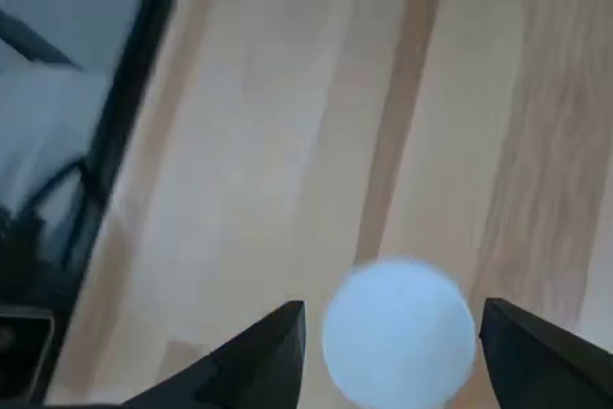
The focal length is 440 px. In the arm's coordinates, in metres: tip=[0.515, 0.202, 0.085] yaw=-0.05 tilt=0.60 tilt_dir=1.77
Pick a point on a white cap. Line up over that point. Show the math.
White cap: at (399, 335)
Going straight down, the gripper lands at: (397, 316)
Gap right in the image ≈ 0.000 m
Gap up in the image ≈ -0.005 m
Image right, in the arm's axes = (cos(yaw), sin(yaw)) = (cos(-0.05), sin(-0.05)) = (0.999, -0.050)
Image up, in the arm's axes = (-sin(yaw), cos(yaw)) = (0.050, 0.999)
Move = gap right × image right + gap up × image up = 0.000 × (0.999, -0.050) + (-0.005) × (0.050, 0.999) = (0.000, -0.005) m
New position = tip + move = (0.515, 0.202) + (0.000, -0.005) = (0.515, 0.197) m
Length of the move = √(0.000² + (-0.005)²) = 0.005 m
Lined up before the move (within 0.02 m)? 0.005 < 0.02, so yes
